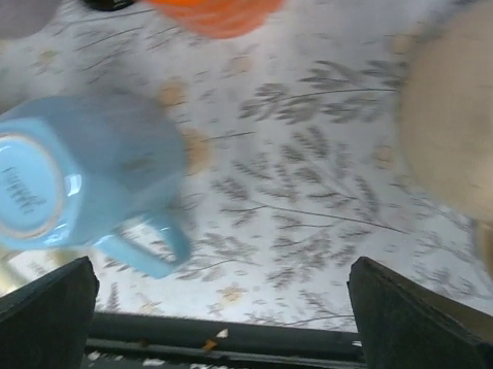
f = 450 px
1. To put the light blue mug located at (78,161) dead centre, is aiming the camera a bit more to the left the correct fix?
Yes.
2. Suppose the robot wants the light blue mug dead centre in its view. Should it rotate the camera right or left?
Left.
